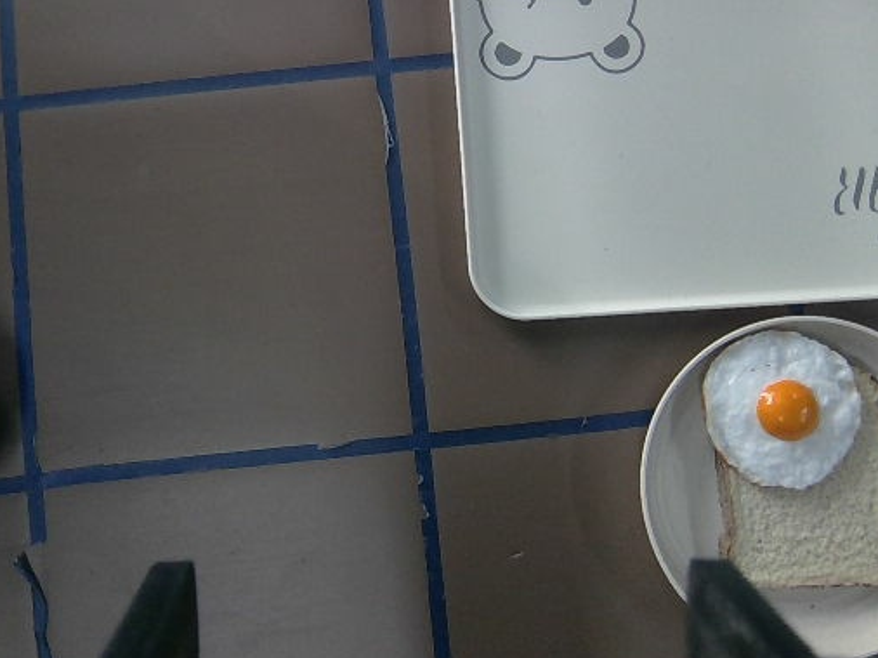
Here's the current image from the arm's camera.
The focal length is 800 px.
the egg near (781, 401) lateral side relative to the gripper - Right.
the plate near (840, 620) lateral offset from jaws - Right by 26.4 cm.
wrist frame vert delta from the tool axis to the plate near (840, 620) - Down by 16.9 cm.
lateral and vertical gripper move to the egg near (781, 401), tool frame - Right by 22.2 cm; down by 3.7 cm.
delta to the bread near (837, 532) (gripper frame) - Right by 26.0 cm; down by 11.5 cm; forward by 29.8 cm.
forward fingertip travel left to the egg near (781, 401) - 29.6 cm.
